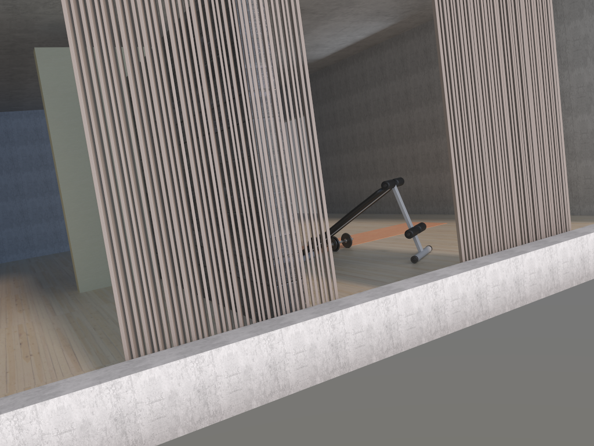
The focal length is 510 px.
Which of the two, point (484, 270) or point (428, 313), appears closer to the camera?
point (428, 313)

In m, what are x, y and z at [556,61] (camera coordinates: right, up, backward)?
(1.79, 1.12, -3.56)

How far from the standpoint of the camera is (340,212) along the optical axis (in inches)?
394

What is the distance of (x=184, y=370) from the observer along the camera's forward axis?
2096 millimetres

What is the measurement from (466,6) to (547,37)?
0.79 metres

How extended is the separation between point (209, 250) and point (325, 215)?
0.64m

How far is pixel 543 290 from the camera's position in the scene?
322 centimetres

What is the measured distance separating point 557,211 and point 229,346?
2.62m

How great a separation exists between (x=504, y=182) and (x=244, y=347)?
209 centimetres

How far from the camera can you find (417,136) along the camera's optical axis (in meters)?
7.85

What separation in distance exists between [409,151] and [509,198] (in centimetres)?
481

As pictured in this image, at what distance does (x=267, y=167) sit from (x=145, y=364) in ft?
3.43

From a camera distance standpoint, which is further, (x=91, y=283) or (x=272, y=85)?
(x=91, y=283)

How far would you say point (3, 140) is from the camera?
956 centimetres

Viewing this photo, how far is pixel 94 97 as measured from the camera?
214cm

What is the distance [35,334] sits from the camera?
3899mm

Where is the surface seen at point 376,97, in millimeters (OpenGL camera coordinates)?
(1313, 2073, -8529)

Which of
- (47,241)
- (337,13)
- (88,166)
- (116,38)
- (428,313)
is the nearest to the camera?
(116,38)

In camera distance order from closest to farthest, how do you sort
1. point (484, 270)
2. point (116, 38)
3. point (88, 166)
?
1. point (116, 38)
2. point (484, 270)
3. point (88, 166)

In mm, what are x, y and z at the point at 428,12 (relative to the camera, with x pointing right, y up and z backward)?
(1748, 2785, -6814)

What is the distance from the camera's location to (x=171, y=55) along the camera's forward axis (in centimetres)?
399

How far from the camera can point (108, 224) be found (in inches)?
85.0

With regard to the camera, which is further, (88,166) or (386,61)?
(386,61)
